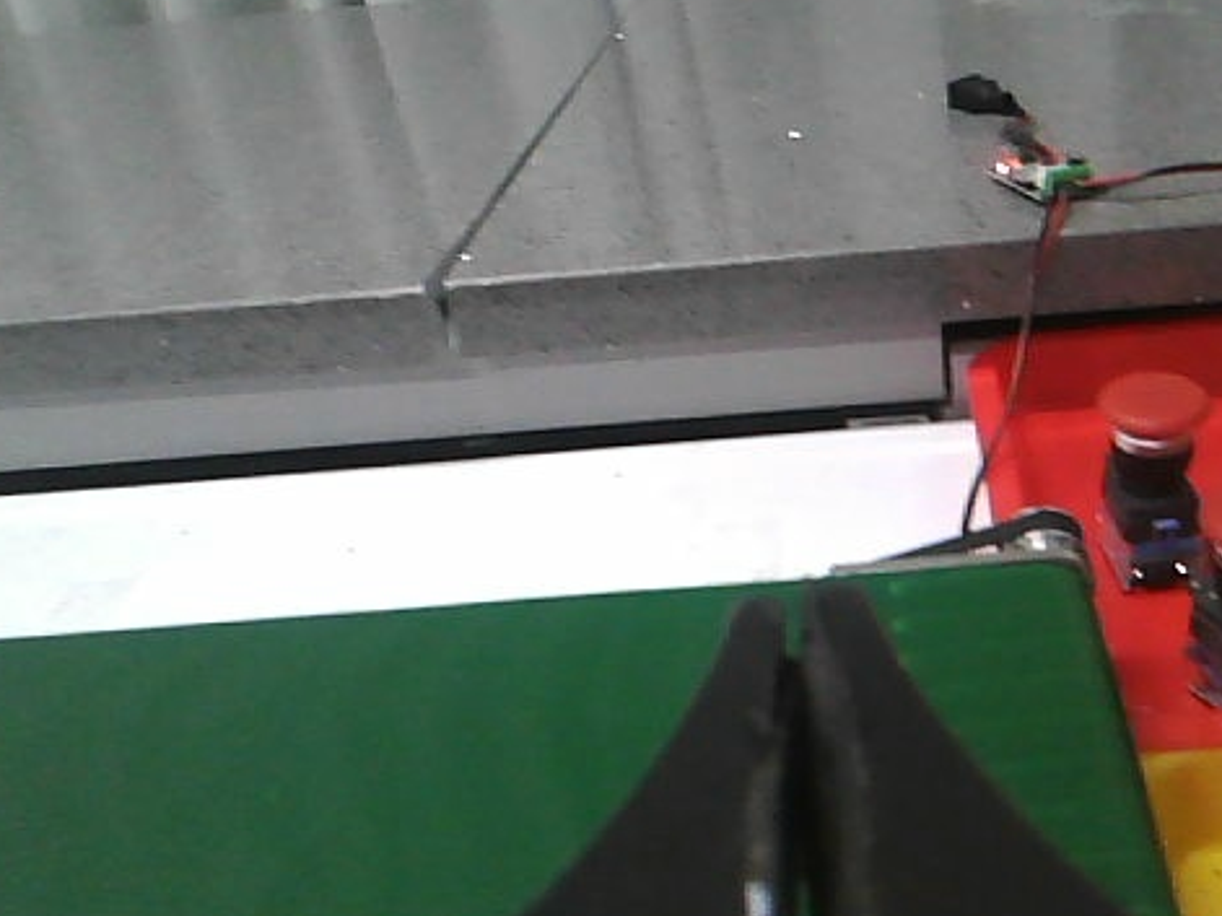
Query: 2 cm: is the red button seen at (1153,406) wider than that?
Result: Yep.
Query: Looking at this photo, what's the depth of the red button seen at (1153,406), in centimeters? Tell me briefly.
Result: In this image, the depth of the red button seen at (1153,406) is roughly 44.4 cm.
